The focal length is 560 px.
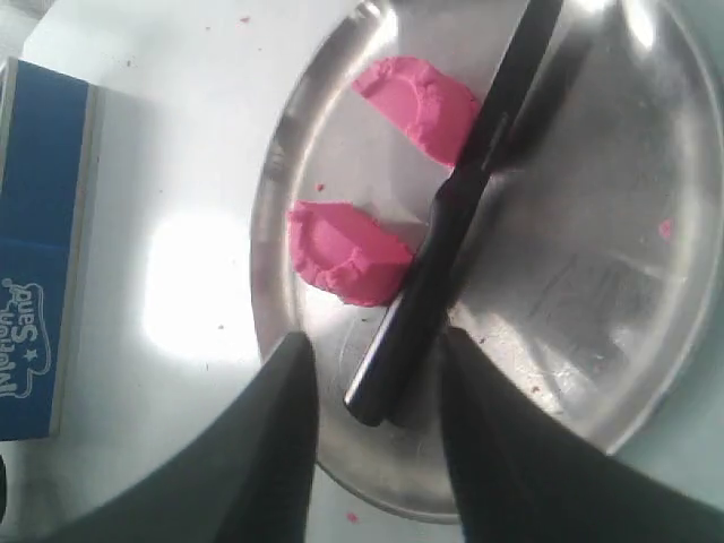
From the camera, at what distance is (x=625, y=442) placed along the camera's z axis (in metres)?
0.19

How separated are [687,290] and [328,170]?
20.0cm

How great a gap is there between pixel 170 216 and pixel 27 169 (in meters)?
0.22

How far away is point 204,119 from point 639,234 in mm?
367

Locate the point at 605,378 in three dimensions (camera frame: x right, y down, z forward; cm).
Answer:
(8.6, 4.6, 19.7)

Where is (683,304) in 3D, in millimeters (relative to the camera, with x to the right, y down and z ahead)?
(105, 19, 183)

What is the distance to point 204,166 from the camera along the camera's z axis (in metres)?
0.45

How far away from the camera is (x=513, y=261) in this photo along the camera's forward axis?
0.23m

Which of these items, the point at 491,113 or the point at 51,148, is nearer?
the point at 491,113

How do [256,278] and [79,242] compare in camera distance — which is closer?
[256,278]

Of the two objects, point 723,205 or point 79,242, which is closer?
point 723,205

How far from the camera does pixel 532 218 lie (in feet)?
0.76

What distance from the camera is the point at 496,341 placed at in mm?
230

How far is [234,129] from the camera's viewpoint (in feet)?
1.40

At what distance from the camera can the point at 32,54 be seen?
3.275ft

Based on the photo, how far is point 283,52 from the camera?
39.8 cm

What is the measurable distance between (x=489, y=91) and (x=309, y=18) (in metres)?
0.19
